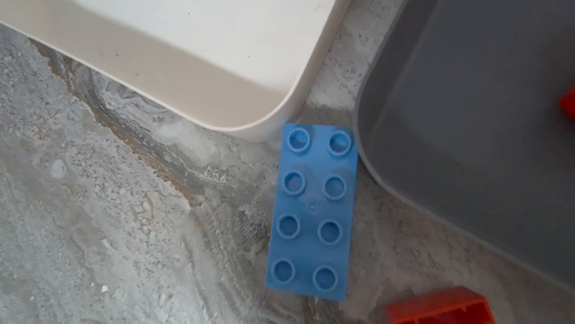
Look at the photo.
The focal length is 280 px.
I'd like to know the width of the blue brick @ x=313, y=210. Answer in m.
0.031

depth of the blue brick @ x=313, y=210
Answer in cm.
11.0

